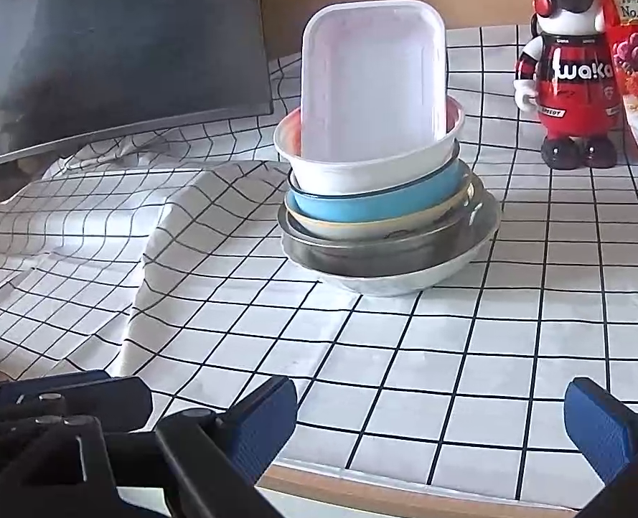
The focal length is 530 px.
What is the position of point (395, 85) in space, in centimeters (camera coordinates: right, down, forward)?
(6.1, -14.7, 43.3)

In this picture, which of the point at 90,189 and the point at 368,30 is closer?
the point at 368,30

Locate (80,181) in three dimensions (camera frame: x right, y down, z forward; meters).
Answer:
(-0.379, -0.118, 0.779)

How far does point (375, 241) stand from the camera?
0.380 m

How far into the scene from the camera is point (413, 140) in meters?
0.438

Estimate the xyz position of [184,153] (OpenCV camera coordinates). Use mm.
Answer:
(-227, -170, 858)

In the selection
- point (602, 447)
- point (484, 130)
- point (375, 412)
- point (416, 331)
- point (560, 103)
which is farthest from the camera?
point (484, 130)

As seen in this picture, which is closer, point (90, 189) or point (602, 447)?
point (602, 447)

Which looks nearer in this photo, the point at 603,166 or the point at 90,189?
the point at 603,166

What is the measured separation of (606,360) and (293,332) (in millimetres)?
230

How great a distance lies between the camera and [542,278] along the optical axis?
1.311 ft

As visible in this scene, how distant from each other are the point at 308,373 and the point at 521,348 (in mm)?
147

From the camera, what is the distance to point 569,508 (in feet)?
0.742

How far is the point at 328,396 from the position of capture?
34.4 centimetres

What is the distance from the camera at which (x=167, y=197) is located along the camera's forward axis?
617mm

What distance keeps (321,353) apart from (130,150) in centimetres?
63.9

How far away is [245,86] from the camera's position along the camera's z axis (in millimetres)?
689

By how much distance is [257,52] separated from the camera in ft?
2.163

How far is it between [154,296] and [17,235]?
0.403 m

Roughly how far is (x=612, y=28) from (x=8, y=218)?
89.4 centimetres

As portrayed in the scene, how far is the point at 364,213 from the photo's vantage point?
0.381m

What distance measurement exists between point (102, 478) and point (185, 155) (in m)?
0.829

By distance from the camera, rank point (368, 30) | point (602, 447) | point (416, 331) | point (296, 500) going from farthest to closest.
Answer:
point (368, 30) > point (416, 331) > point (296, 500) > point (602, 447)
